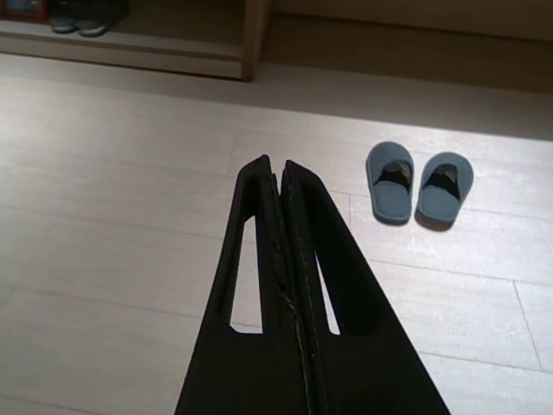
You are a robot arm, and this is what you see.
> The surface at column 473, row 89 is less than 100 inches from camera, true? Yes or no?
Yes
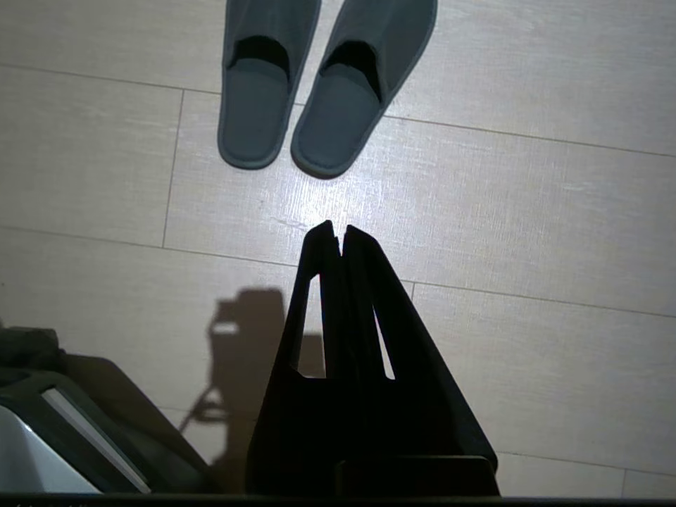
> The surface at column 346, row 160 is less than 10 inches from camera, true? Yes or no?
No
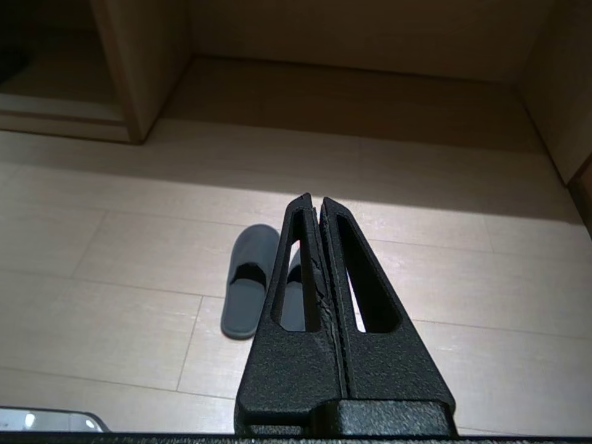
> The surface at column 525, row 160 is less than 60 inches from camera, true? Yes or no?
Yes
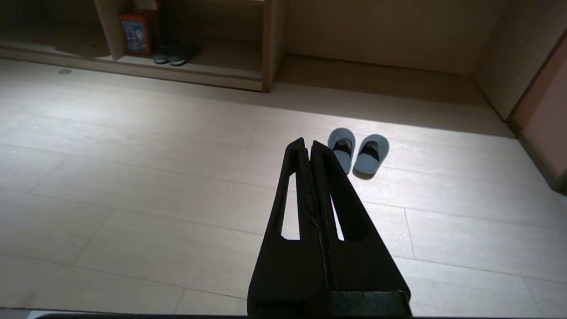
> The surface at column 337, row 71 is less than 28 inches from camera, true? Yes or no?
No
